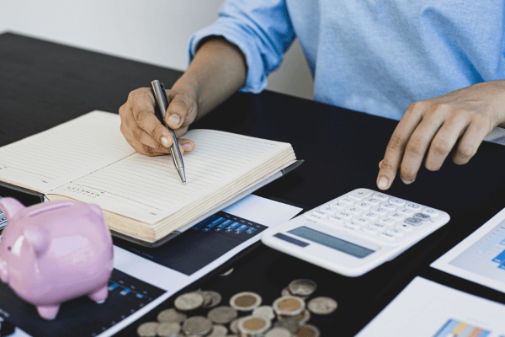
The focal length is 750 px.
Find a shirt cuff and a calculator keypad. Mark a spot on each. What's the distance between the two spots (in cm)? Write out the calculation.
Shirt cuff: at (245, 48), depth ~ 104.4 cm
Calculator keypad: at (375, 216), depth ~ 65.3 cm
Offset in the image plane ~ 24.0 cm
Depth offset = 104.4 - 65.3 = 39.1 cm
Distance = sqrt(offset in the image plane**2 + depth offset**2) = sqrt(24.0**2 + 39.1**2) = 45.9 cm
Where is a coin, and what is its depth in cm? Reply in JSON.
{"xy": [253, 325], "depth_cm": 54.8}
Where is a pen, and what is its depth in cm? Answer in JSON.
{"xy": [162, 117], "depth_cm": 80.6}
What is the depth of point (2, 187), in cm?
76.1
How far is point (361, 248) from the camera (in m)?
0.61
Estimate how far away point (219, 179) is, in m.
0.70
